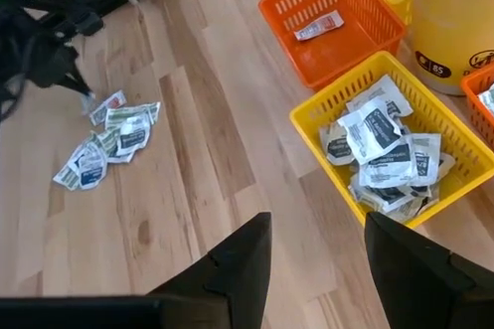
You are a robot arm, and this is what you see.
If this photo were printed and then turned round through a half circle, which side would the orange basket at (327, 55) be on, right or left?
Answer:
left
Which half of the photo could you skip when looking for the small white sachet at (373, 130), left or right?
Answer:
left
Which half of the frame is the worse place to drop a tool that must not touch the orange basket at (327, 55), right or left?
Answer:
right
